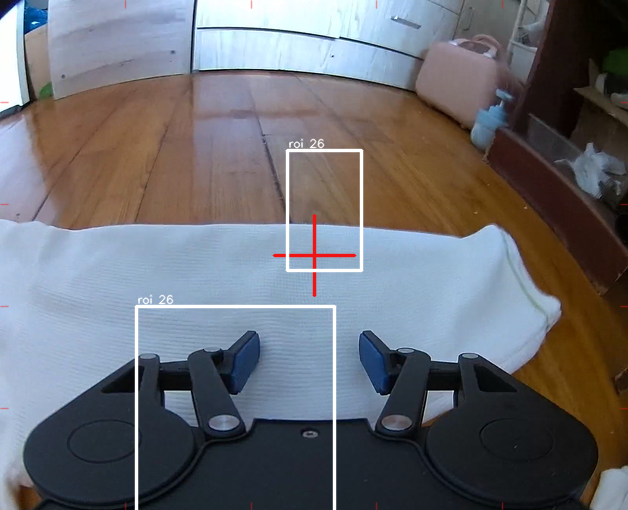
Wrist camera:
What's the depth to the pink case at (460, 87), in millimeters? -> 555 millimetres.
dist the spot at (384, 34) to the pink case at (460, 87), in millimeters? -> 277 millimetres.
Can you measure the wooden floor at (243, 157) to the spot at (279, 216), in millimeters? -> 117 millimetres.
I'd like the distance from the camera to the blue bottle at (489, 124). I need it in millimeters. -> 472 millimetres.
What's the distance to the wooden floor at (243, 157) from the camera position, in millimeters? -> 316 millimetres.
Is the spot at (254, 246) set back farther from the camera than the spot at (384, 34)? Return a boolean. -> False
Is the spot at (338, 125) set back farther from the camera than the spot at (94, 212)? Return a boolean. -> True
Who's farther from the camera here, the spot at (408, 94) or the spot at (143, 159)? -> The spot at (408, 94).
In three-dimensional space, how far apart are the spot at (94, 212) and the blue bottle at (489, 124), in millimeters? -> 687 millimetres.
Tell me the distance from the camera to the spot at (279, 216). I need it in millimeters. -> 251 millimetres.
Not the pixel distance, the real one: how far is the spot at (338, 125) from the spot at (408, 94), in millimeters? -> 498 millimetres.
